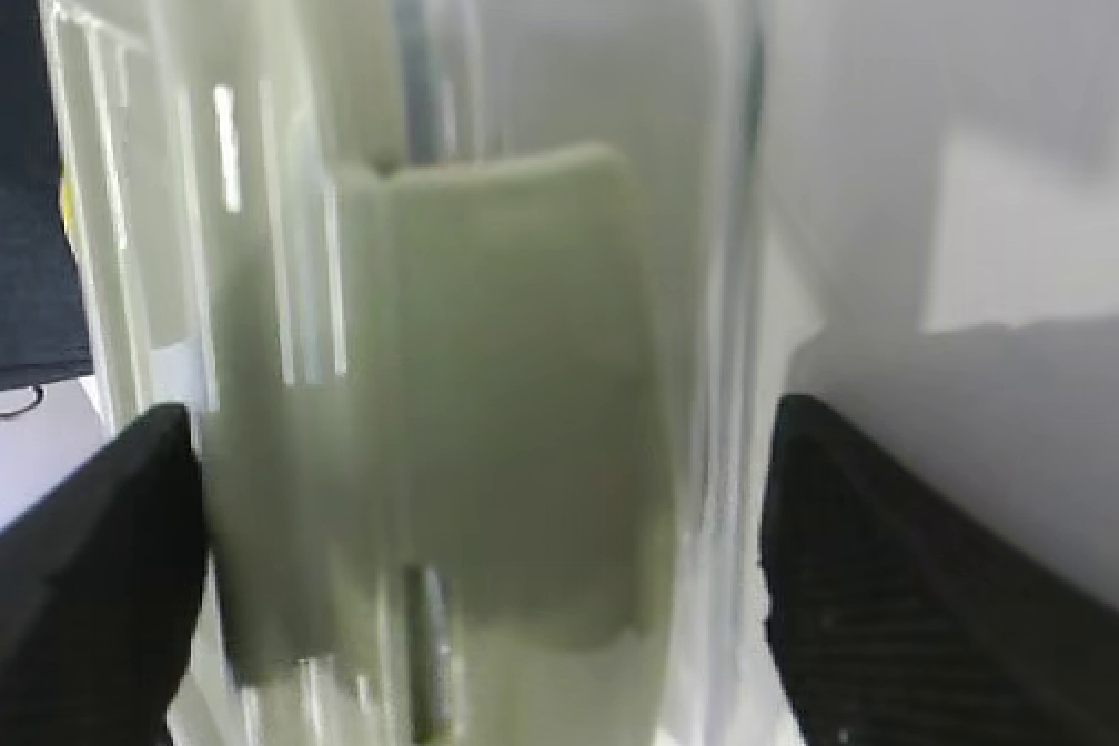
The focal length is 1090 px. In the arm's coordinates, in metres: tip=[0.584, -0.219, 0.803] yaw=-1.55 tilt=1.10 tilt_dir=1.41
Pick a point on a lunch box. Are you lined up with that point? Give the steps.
Lunch box: pixel (445, 309)
Going straight down, the gripper lands at: (715, 412)
Offset right in the picture ≈ 0.027 m, after correcting for the viewing angle (in raw pixels, the point is left of the landing spot)
Offset up in the picture ≈ 0.030 m
Picture right, in the arm's axes = (cos(yaw), sin(yaw)) = (cos(-1.55), sin(-1.55)) = (0.021, -1.000)
Picture up, in the arm's axes = (-sin(yaw), cos(yaw)) = (1.000, 0.021)
Move = offset right × picture right + offset up × picture up = 0.027 × (0.021, -1.000) + 0.030 × (1.000, 0.021) = (0.031, -0.026) m
New position = tip + move = (0.584, -0.219) + (0.031, -0.026) = (0.615, -0.245) m
Length of the move = √(0.031² + (-0.026)²) = 0.040 m
Lined up (within 0.02 m)? 0.040 ≥ 0.02, so no
